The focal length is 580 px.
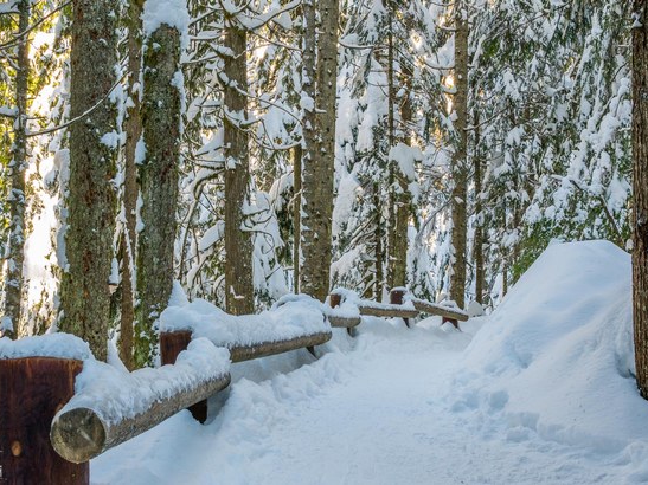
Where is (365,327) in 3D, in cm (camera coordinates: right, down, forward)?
(79, 160, 1091)

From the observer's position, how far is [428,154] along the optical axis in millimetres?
19657

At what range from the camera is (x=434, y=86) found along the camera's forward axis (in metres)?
16.1

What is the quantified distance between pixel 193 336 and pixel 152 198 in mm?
2559

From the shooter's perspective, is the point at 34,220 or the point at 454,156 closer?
the point at 34,220

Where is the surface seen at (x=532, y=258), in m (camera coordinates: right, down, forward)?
(4.27, 0.33, 11.67)

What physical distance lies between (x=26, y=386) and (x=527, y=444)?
3442 mm

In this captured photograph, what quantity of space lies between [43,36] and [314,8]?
543 cm

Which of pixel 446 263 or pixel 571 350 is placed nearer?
pixel 571 350

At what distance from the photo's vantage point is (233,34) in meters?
10.8

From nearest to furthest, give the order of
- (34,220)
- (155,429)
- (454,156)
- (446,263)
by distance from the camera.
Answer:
(155,429)
(34,220)
(454,156)
(446,263)

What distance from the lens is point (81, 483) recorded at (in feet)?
8.91

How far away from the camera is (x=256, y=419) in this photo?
4752mm

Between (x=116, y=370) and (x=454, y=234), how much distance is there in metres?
13.0

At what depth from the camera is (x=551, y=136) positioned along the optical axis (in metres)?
16.7

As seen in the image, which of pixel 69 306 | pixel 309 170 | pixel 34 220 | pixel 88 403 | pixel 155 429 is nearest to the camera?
pixel 88 403

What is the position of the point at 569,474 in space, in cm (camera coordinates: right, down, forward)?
(158, 150, 366)

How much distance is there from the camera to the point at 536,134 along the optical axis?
17.6 metres

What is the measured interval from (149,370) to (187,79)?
9.02m

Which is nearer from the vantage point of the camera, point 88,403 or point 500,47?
point 88,403

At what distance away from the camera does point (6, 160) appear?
11.4 m

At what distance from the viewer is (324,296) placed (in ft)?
32.9

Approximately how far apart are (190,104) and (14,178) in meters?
4.00
